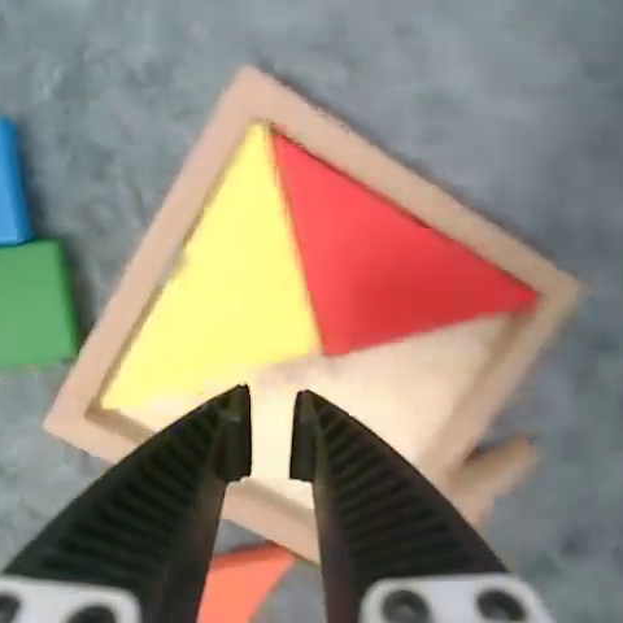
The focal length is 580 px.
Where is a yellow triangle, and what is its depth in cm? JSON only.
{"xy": [230, 317], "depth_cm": 17.3}
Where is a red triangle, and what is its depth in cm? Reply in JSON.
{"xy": [386, 278], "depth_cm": 17.0}
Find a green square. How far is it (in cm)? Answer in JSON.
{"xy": [5, 304], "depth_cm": 16.7}
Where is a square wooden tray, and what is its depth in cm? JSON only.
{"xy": [510, 343], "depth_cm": 18.2}
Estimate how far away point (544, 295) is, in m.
0.177
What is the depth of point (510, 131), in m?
0.172
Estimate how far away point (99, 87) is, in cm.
16.4
